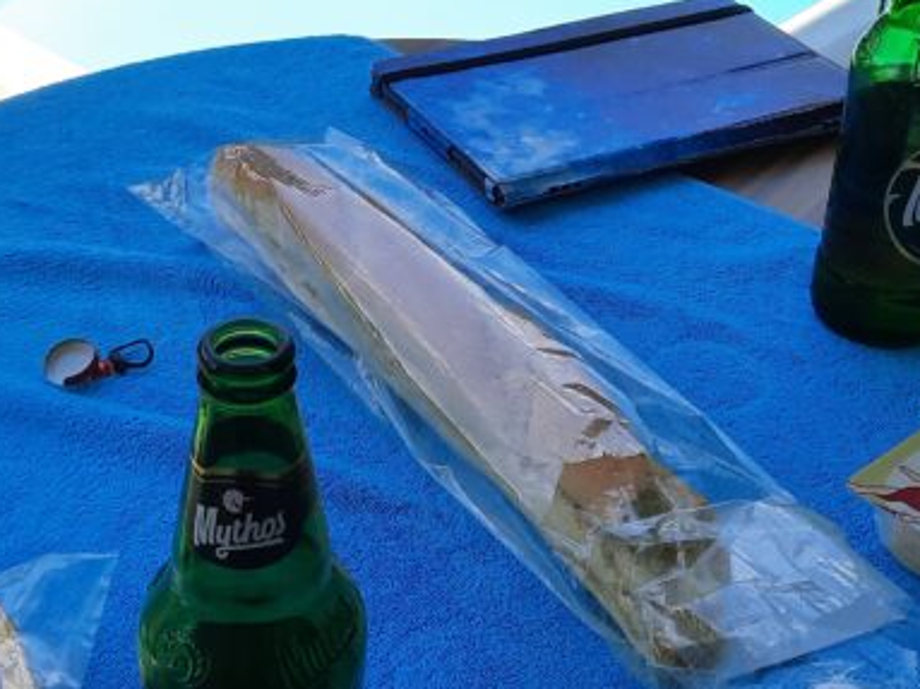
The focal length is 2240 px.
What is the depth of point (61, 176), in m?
1.054
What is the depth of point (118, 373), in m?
0.910
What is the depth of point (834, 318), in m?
0.943
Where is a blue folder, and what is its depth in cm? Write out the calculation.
Location: (611, 99)
Opposite edges: (371, 87), (844, 73)
Size in the image = sqrt((844 - 371)^2 + (87 - 73)^2) = 473 px
Real size ≈ 23.1 cm
Distance from the camera = focal length * real size / size in the image = 2240 * 23.1 / 473 = 109.4 cm
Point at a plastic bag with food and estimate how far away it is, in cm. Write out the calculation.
Location: (534, 418)
Opposite edges: (217, 152), (820, 646)
Size in the image = sqrt((820 - 217)^2 + (646 - 152)^2) = 780 px
Real size ≈ 29.9 cm
Distance from the camera = focal length * real size / size in the image = 2240 * 29.9 / 780 = 85.9 cm
